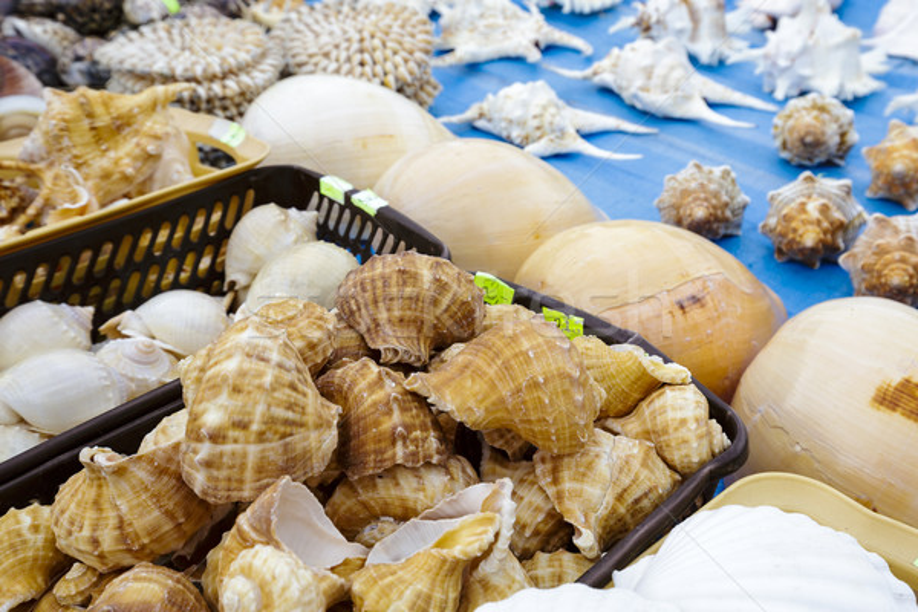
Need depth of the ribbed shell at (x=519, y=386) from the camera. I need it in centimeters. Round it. 44cm.
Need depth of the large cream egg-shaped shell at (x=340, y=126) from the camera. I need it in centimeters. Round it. 74cm.
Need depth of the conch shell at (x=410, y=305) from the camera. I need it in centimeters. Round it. 49cm.
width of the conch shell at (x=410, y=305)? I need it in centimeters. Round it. 7cm.
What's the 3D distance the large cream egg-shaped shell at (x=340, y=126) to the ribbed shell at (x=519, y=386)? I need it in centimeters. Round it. 35cm.
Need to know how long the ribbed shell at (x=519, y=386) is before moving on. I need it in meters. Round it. 0.08m.
